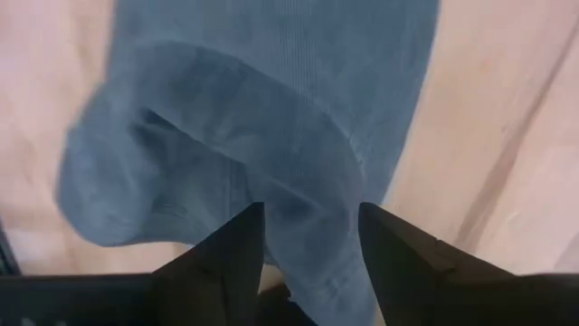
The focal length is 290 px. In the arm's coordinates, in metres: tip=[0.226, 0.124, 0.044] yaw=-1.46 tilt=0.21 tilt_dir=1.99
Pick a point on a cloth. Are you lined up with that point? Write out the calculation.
Cloth: pixel (308, 204)
Where the gripper would land: (325, 171)
Gap right in the picture ≈ -0.007 m
Gap up in the picture ≈ -0.017 m
Picture right, in the arm's axes = (cos(yaw), sin(yaw)) = (cos(-1.46), sin(-1.46)) = (0.111, -0.994)
Picture up, in the arm's axes = (-sin(yaw), cos(yaw)) = (0.994, 0.111)
Move = gap right · picture right + gap up · picture up = -0.007 · (0.111, -0.994) + (-0.017) · (0.994, 0.111) = (-0.018, 0.005) m
New position = tip + move = (0.226, 0.124) + (-0.018, 0.005) = (0.208, 0.129) m
Distance to move = √((-0.018)² + 0.005²) = 0.019 m
Lined up (within 0.02 m)? 0.019 < 0.02, so yes
